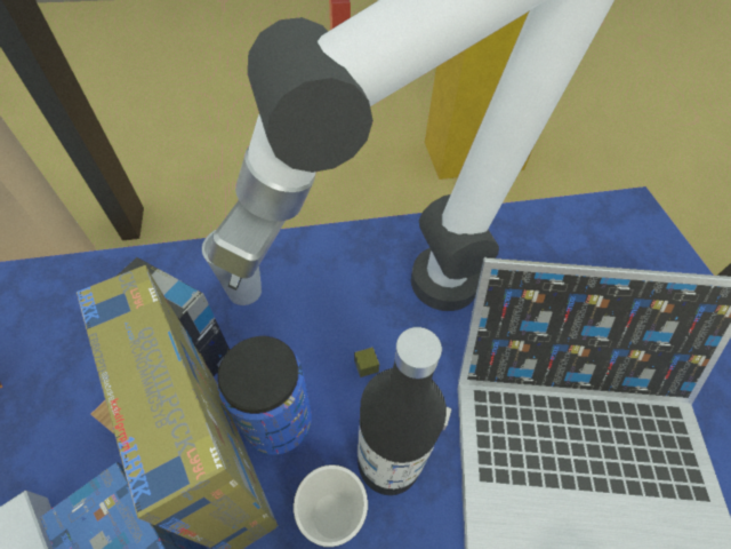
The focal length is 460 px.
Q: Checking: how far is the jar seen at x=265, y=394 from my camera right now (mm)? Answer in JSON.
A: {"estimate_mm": 439}
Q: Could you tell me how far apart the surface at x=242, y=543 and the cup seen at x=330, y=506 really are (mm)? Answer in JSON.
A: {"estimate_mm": 99}
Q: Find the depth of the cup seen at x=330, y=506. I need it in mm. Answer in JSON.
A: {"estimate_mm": 518}
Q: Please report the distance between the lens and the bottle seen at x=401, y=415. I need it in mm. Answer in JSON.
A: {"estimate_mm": 358}
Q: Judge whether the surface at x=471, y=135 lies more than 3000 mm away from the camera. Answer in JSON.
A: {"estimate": false}
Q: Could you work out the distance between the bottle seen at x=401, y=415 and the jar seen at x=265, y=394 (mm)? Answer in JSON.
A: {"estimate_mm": 149}
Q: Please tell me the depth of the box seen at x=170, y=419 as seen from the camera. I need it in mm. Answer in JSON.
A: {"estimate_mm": 310}
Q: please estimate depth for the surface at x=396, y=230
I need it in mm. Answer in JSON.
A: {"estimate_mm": 768}
